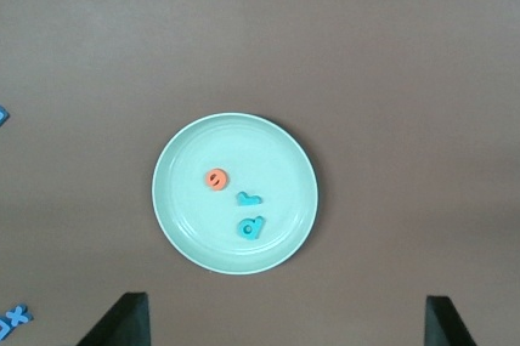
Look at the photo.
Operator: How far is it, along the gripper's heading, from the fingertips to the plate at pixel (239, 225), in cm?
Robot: Roughly 41.0 cm ahead of the tips.
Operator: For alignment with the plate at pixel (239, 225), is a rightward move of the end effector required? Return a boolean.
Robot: False
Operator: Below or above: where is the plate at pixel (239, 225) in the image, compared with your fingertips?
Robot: The plate at pixel (239, 225) appears above the fingertips in the image.
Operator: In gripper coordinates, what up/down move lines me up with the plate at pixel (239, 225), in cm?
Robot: The gripper should go 9.9 cm down.
